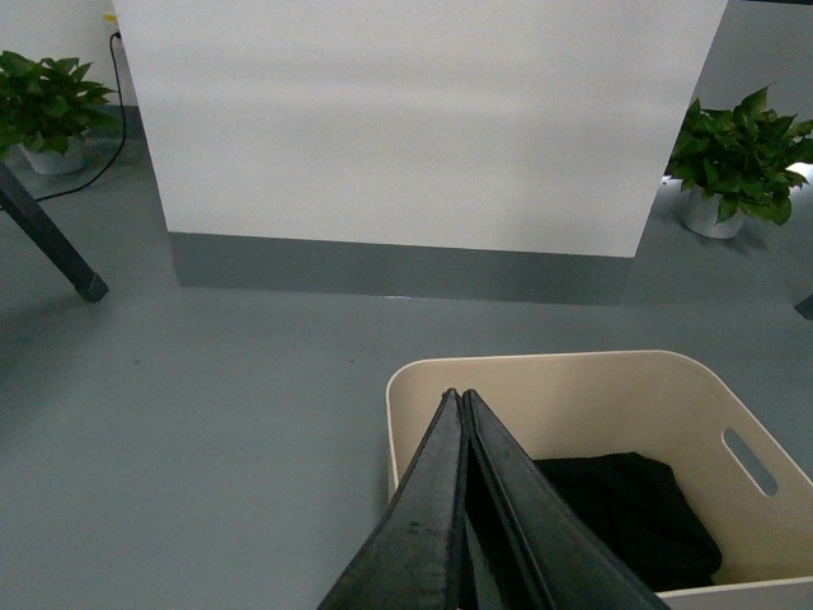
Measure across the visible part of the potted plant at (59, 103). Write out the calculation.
Real size ≈ 30.1 cm
Edge pixels: (59, 60), (59, 173)
Apparent size = 173 - 60 = 113 px
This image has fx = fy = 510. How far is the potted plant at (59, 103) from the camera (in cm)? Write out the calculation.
Distance = focal length · real size / apparent size = 510 · 30.1 / 113 = 135.8 cm
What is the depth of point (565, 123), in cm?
81.1
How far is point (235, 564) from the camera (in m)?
0.57
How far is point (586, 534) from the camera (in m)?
0.07
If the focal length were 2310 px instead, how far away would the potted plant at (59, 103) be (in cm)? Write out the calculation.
Distance = focal length · real size / apparent size = 2310 · 30.1 / 113 = 615.3 cm
